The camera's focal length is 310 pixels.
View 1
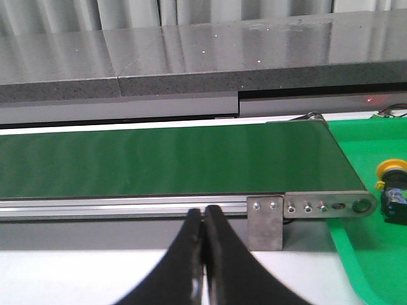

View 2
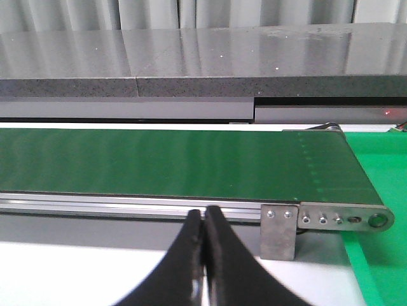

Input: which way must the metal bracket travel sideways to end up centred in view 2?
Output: left
